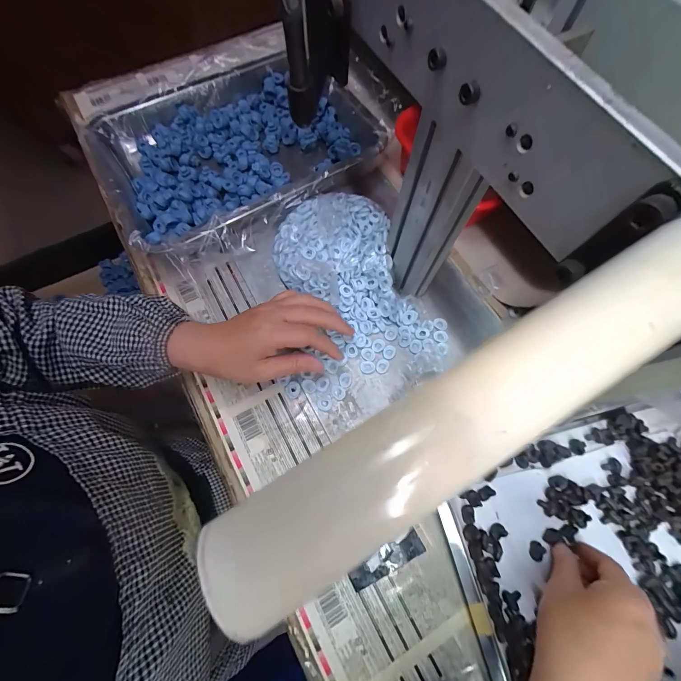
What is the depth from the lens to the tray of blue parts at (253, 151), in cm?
43.4
